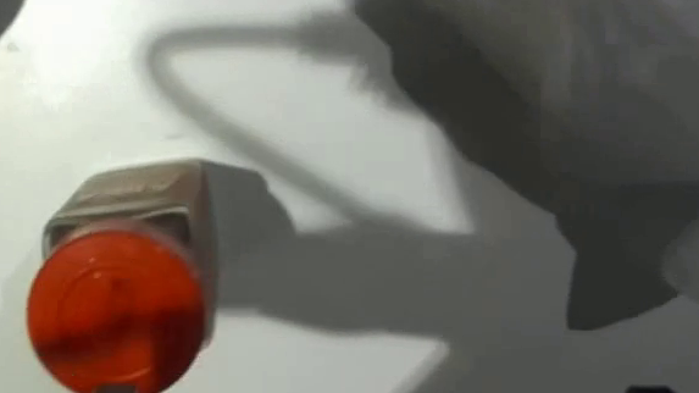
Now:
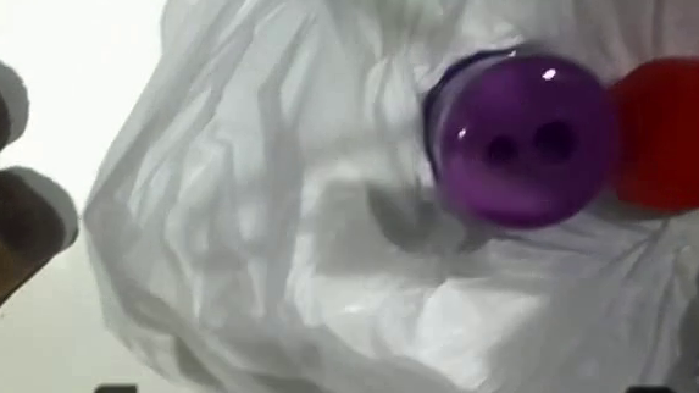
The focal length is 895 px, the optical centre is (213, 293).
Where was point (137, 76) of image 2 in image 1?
out of view
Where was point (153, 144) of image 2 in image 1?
out of view
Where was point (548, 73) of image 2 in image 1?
out of view
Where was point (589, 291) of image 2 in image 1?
out of view
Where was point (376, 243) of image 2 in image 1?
out of view
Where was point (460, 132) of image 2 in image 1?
out of view
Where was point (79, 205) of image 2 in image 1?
out of view
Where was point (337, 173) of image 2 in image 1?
out of view
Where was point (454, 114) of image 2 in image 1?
out of view
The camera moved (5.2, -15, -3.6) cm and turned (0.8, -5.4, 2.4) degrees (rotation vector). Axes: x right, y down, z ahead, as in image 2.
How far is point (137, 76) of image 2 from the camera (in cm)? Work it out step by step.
In image 1: out of view, so can't triangulate
Depth by eye ≈ 29.3 cm
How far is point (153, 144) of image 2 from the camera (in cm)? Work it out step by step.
In image 1: out of view, so can't triangulate
Depth by eye ≈ 25.6 cm
